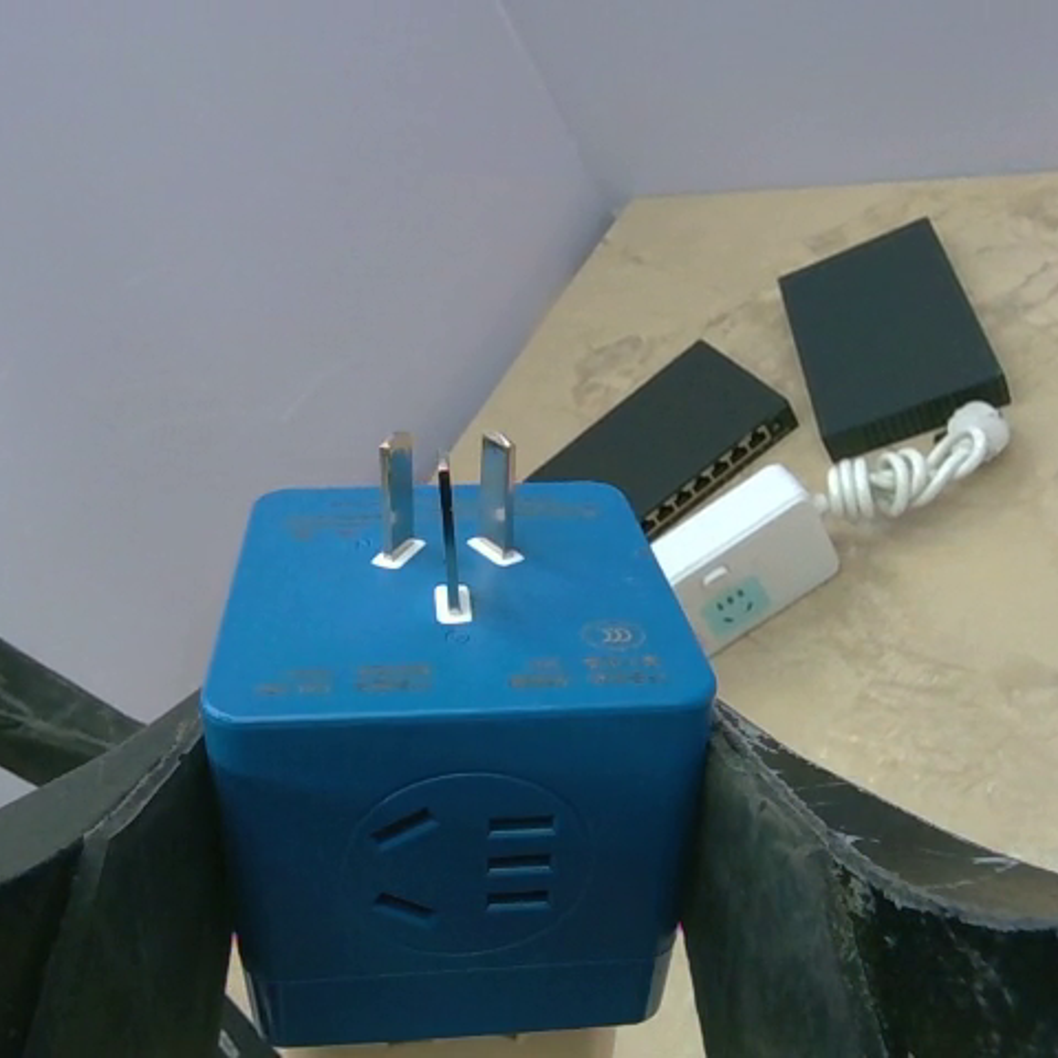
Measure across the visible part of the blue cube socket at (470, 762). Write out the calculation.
Physical size ≈ 5.6 cm
Edges: (212, 770), (703, 756)
Size in the image = √((703 − 212)² + (770 − 756)²) = 491 px
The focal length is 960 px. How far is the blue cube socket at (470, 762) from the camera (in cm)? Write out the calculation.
Distance = focal length × physical size ÷ size in the image = 960 × 5.6 ÷ 491 = 10.9 cm
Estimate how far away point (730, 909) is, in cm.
11.0
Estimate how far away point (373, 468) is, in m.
0.773
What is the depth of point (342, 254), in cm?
71.2
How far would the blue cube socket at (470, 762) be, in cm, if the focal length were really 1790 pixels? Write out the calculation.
Distance = focal length × physical size ÷ size in the image = 1790 × 5.6 ÷ 491 = 20.4 cm
